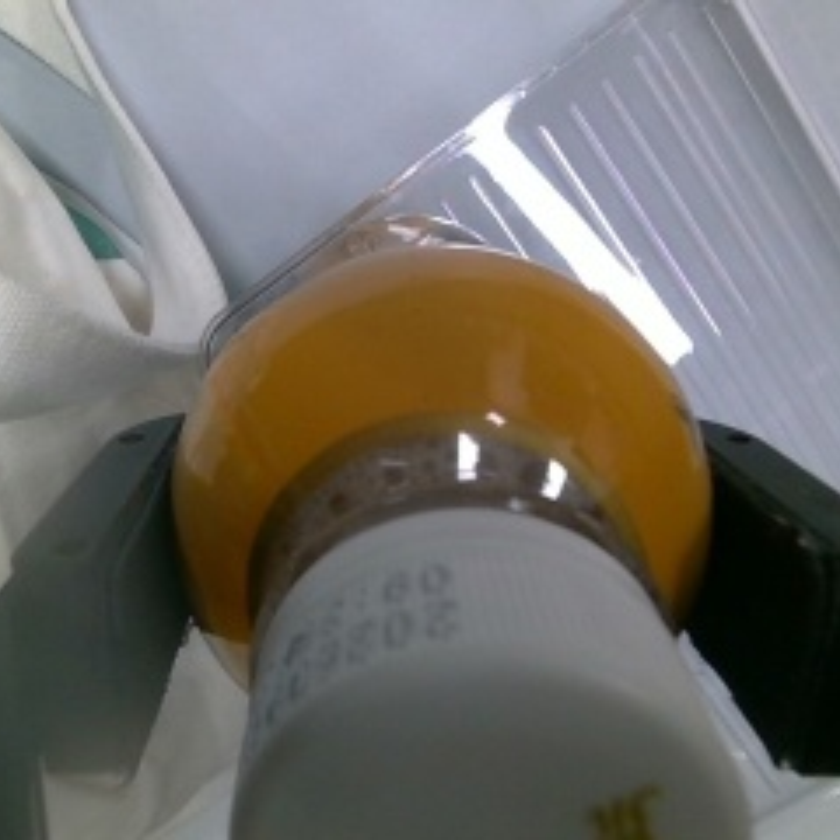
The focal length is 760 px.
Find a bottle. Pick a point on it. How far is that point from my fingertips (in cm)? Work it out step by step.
Where the fingertips would meet: pixel (415, 463), depth ~ 11.2 cm
Bottle: pixel (442, 477), depth ~ 6.8 cm
Ahead = object depth - fingertip depth = 6.8 - 11.2 = -4.4 cm
Right of the fingertips ~ -0.1 cm
Down from the fingertips ~ -0.1 cm
Total distance = sqrt(ahead**2 + right**2 + down**2) = sqrt((-4.4)**2 + (-0.1)**2 + (-0.1)**2) = 4.4 cm
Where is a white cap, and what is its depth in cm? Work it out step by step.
Location: (477, 708)
Opposite edges: (257, 673), (687, 673)
Span in pixels = 687 - 257 = 430 px
Physical span ~ 3.1 cm
Depth = focal length * physical span / span in pixels = 760 * 3.1 / 430 = 5.5 cm
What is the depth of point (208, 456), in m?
0.080
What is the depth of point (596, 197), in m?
0.214
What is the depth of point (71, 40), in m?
0.202
